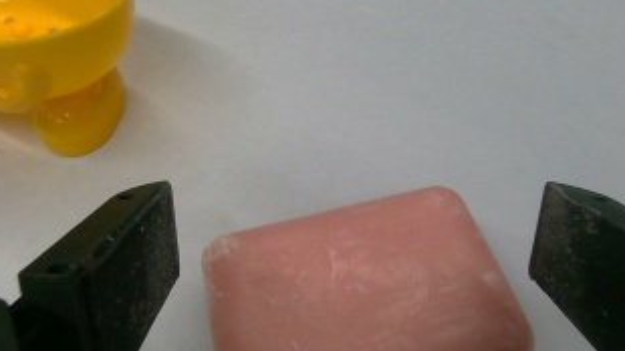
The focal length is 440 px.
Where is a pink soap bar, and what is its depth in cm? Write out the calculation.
Location: (367, 315)
Edge pixels: (214, 346), (505, 278)
Span in pixels = √((505 − 214)² + (346 − 278)²) = 299 px
Real span ≈ 7.4 cm
Distance = focal length × real span ÷ span in pixels = 440 × 7.4 ÷ 299 = 10.9 cm
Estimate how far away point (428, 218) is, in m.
0.119
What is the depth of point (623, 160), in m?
0.168
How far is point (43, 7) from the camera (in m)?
0.174
